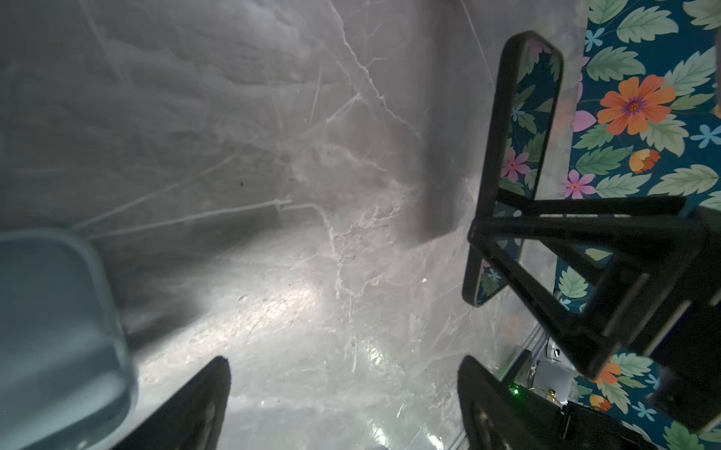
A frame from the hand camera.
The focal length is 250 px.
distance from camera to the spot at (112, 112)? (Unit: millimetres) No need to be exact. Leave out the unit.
86
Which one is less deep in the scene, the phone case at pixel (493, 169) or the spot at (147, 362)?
spot at (147, 362)
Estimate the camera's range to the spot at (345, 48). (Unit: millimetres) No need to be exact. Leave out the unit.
139
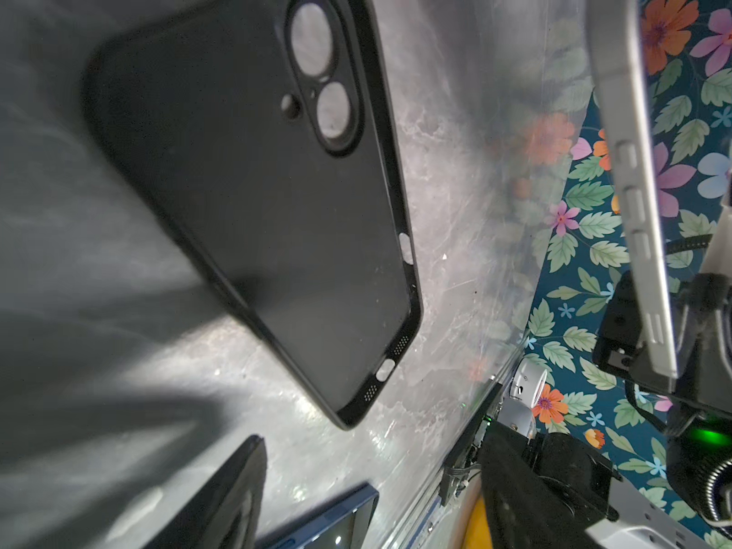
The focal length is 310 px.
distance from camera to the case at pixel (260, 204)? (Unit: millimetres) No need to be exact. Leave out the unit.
89
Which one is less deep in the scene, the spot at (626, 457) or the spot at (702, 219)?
spot at (702, 219)
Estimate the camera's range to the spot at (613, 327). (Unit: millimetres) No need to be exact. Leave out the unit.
210
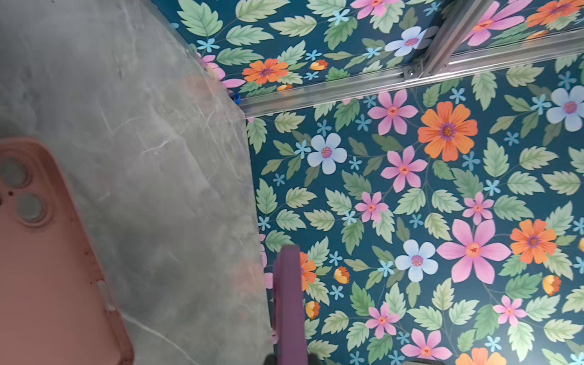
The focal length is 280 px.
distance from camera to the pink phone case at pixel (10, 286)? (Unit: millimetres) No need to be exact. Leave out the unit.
132
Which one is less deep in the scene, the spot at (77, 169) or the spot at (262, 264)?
spot at (77, 169)
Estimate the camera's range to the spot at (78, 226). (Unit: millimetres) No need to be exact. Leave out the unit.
168
